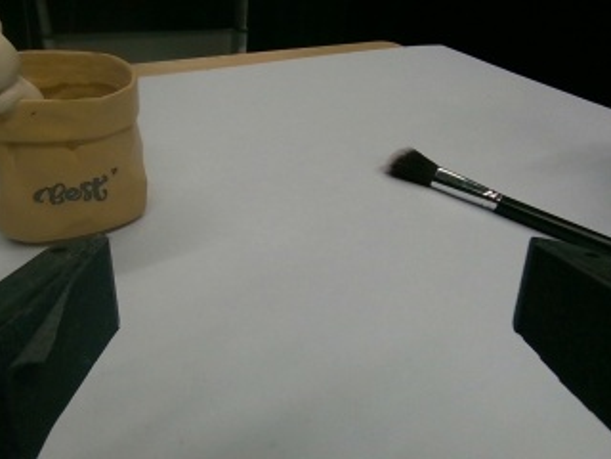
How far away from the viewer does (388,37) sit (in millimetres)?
1501

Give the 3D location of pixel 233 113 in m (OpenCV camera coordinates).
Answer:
(-0.064, -0.102, 0.363)

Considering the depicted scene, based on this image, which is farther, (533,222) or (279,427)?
(533,222)

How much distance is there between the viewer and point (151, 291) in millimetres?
193

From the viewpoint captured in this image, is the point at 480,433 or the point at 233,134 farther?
the point at 233,134

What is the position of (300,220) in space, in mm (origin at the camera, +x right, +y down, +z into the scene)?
(-3, -5, 255)

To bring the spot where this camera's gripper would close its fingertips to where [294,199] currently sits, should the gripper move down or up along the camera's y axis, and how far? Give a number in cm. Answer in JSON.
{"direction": "up", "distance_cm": 2.7}

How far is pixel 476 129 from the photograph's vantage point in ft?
1.340

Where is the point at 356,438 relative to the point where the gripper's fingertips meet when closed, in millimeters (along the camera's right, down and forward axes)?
(17, 70, 42)

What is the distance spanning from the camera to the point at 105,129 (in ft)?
0.610

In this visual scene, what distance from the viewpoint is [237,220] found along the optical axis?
9.67 inches

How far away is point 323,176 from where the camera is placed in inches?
11.79

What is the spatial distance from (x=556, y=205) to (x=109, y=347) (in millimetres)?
312

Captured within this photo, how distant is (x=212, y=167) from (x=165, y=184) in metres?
0.039

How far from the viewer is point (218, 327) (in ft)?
0.602

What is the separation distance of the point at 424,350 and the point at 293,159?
0.569 feet

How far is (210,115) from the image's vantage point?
1.154 feet

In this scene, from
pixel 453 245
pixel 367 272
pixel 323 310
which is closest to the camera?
pixel 323 310

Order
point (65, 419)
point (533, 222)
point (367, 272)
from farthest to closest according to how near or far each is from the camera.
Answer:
point (533, 222)
point (367, 272)
point (65, 419)

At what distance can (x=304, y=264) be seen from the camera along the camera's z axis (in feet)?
0.738

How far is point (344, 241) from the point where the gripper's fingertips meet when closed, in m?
0.134

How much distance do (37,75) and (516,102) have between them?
18.75 inches

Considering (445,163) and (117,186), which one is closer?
(117,186)

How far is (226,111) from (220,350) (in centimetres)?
24.6

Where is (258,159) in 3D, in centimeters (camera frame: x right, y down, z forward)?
(-3.5, -5.2, 30.6)

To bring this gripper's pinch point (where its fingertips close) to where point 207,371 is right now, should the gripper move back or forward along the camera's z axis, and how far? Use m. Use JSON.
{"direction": "forward", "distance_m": 0.052}

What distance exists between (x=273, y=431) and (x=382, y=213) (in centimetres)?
16.1
